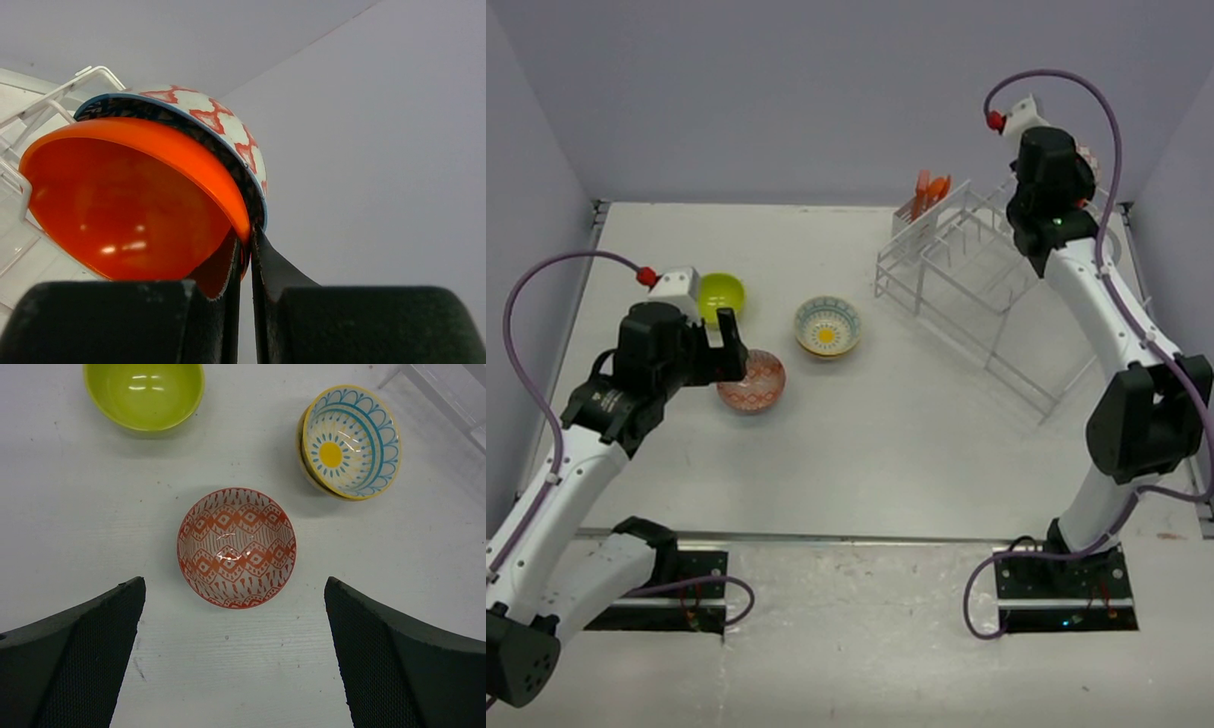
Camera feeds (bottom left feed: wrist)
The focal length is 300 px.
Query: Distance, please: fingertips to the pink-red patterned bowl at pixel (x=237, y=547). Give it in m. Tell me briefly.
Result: The distance from the fingertips to the pink-red patterned bowl at pixel (x=237, y=547) is 0.185 meters.
